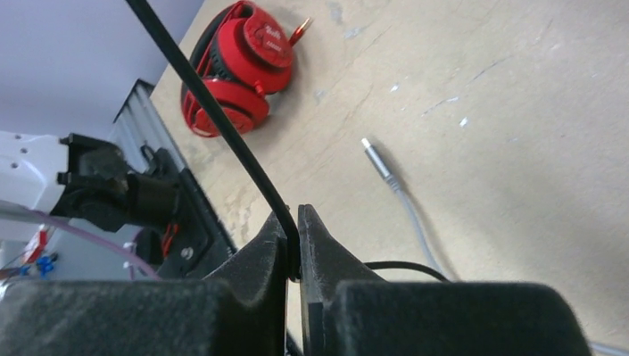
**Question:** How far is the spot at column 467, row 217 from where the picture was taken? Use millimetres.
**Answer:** 275 mm

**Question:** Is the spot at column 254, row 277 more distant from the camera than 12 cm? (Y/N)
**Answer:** N

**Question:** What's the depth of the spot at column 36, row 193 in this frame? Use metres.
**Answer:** 0.36 m

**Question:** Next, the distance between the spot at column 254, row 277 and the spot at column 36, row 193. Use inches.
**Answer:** 15 in

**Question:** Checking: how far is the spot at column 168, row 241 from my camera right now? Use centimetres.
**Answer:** 48 cm

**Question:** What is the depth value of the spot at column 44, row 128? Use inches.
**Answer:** 25 in

